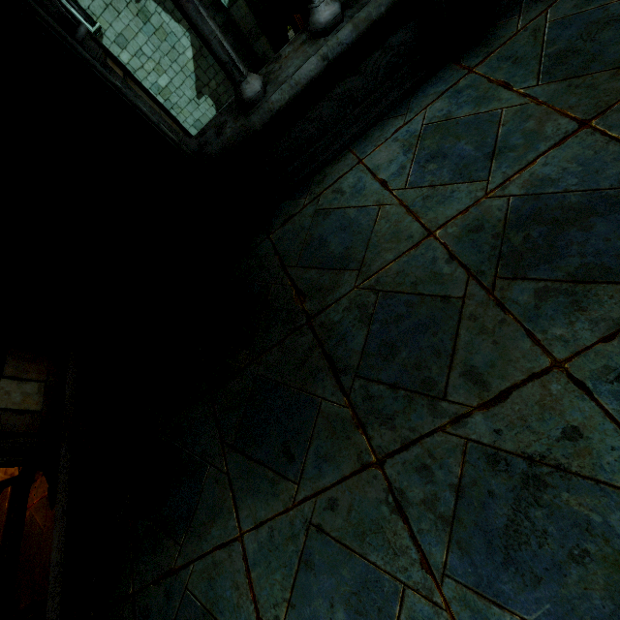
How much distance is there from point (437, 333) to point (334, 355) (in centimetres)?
88

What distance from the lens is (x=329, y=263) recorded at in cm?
319

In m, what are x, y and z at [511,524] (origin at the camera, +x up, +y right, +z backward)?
(-1.25, 1.18, -1.80)

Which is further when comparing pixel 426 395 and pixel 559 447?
pixel 426 395

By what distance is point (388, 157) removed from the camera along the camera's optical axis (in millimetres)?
3316

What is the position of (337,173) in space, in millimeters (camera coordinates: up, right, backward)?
(1590, 323, -3621)

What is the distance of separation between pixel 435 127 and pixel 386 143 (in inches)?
20.1

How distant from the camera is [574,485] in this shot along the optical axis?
1.74m

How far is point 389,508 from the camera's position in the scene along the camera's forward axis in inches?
84.2

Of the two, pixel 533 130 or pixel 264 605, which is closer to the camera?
pixel 264 605

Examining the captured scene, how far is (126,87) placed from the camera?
279 centimetres

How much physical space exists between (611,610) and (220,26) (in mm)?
15636

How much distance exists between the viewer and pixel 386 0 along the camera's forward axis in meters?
2.80

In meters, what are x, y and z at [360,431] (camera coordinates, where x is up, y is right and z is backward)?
(-0.95, 0.40, -2.42)

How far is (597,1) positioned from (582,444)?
12.4ft

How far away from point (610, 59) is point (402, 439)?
3461 mm

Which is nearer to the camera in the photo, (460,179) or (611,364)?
(611,364)

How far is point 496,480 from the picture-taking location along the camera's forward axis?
6.27 ft

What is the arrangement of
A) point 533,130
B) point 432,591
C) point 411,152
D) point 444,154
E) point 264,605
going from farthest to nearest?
point 411,152 > point 444,154 > point 533,130 > point 264,605 > point 432,591

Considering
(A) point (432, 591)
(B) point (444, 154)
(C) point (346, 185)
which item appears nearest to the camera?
(A) point (432, 591)

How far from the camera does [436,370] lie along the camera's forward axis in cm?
231

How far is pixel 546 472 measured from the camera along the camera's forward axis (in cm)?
181

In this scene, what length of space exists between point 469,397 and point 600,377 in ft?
2.37
